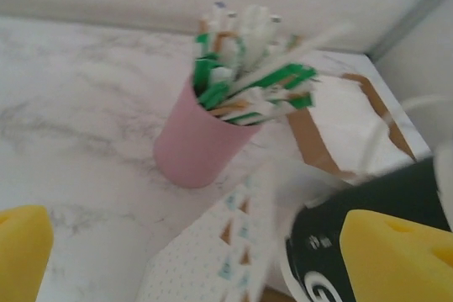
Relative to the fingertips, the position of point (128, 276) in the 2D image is lower.
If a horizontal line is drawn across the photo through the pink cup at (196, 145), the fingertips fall below it.
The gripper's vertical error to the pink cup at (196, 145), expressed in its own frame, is 14 cm down.
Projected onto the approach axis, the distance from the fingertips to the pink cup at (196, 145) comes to 26 cm.
